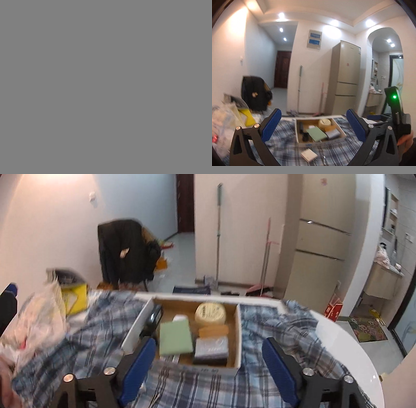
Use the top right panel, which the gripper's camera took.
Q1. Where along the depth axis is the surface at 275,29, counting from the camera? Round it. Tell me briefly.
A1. That's 6 ft.

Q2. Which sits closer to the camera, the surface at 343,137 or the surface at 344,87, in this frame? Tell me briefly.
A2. Closer: the surface at 343,137

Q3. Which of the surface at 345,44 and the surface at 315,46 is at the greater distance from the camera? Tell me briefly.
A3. That's the surface at 315,46.

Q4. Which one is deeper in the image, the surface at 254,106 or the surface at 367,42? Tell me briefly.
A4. My answer is the surface at 367,42.

